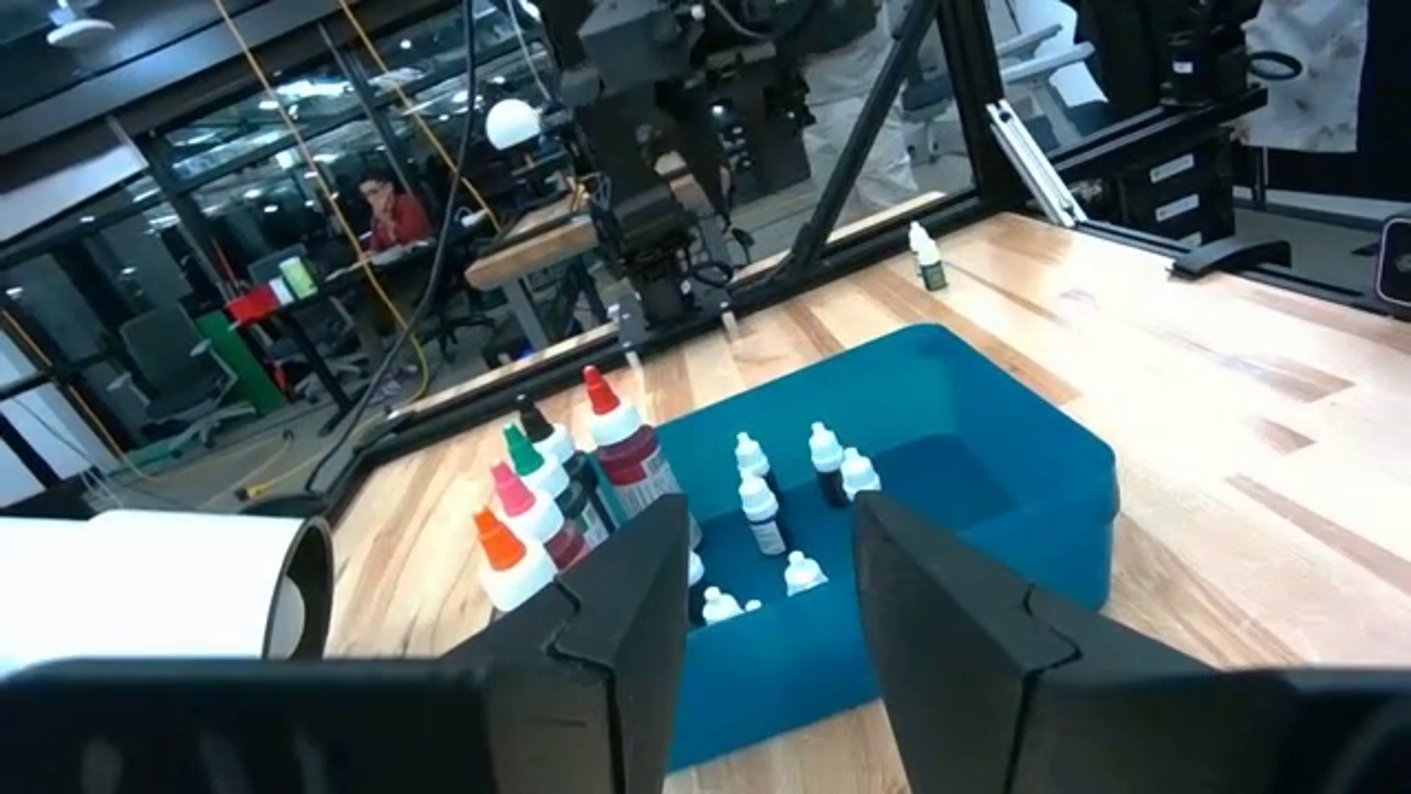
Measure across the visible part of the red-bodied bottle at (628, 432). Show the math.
True size ≈ 3.0 cm
Opposite edges: (597, 447), (647, 424)
Size in pixels = √((647 - 597)² + (447 - 424)²) = 55 px
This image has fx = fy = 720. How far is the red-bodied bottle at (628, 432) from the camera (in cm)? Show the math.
Depth = focal length · true size / size in pixels = 720 · 3.0 / 55 = 39.3 cm
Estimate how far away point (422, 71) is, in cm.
330.2
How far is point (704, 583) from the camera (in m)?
0.388
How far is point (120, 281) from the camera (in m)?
3.357
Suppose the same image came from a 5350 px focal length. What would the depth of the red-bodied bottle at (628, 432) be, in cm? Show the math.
Depth = focal length · true size / size in pixels = 5350 · 3.0 / 55 = 291.8 cm
